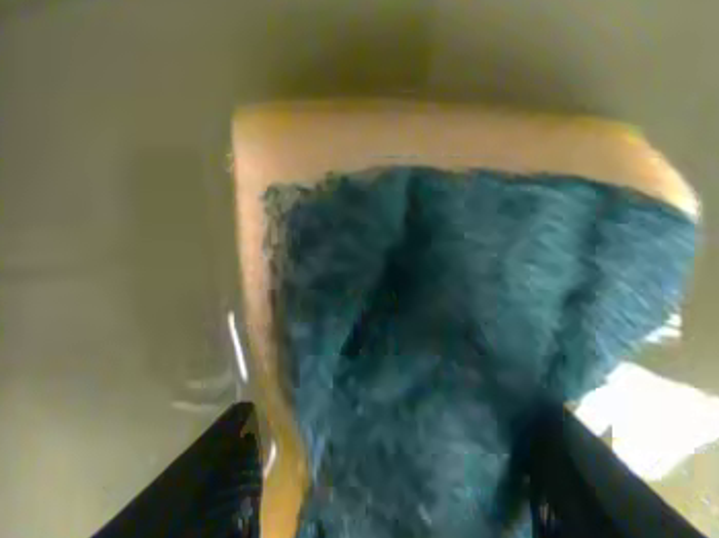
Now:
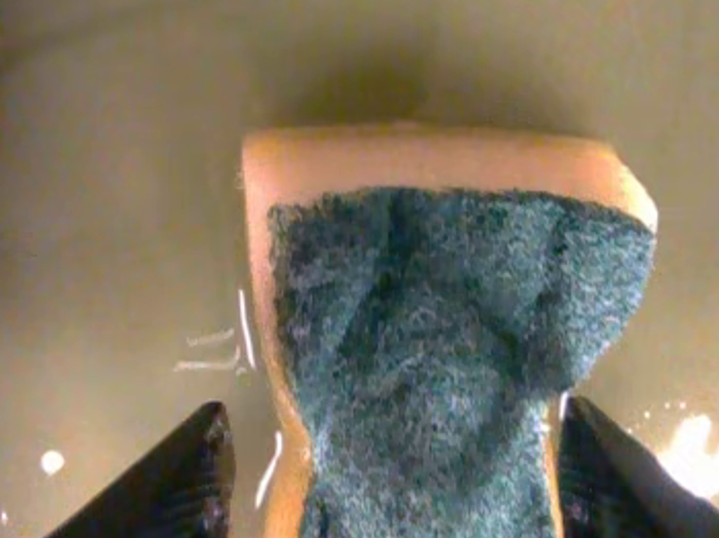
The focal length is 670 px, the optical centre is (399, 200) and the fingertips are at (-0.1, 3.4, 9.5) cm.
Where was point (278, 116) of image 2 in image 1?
[270, 91]
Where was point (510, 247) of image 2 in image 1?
[540, 236]
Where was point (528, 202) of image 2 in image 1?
[560, 186]
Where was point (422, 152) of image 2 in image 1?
[437, 130]
